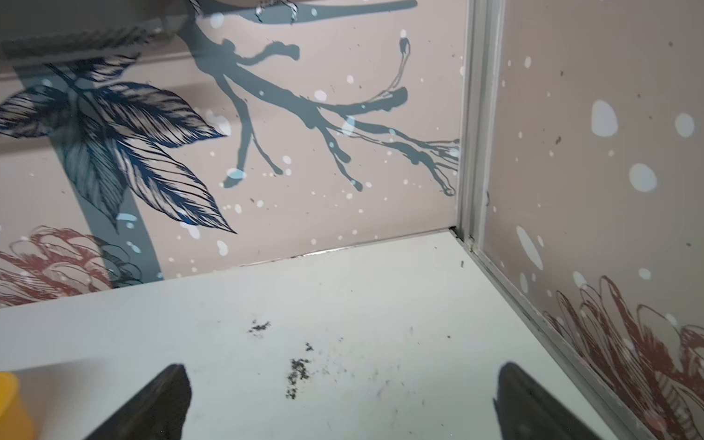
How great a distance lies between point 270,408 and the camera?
338 millimetres

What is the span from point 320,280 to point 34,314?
452mm

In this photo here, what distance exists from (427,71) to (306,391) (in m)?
0.449

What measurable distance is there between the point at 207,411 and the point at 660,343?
0.441m

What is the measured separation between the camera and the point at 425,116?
51.8 centimetres

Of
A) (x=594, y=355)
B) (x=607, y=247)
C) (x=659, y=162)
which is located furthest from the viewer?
(x=594, y=355)

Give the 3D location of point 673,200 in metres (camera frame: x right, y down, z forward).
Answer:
(0.255, -0.015, 0.256)

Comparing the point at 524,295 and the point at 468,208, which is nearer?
the point at 524,295

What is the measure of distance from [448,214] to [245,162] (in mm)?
382

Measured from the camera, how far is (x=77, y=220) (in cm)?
49.9

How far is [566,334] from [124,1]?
1.966 ft

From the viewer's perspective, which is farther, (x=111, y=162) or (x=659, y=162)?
(x=111, y=162)

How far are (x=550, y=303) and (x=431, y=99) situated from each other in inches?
12.94

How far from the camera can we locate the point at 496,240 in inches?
21.63

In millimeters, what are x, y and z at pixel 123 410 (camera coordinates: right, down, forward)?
(-53, 41, 74)

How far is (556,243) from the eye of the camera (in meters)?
0.402

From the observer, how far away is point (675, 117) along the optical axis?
240mm

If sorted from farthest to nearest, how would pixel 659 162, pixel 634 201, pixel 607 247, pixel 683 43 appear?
pixel 607 247, pixel 634 201, pixel 659 162, pixel 683 43

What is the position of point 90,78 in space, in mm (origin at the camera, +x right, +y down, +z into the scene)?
(-371, -188, 421)

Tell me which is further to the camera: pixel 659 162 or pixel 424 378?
pixel 424 378

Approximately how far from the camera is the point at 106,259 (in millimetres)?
534

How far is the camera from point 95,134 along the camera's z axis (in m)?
0.453

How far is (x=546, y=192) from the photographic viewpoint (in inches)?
15.72
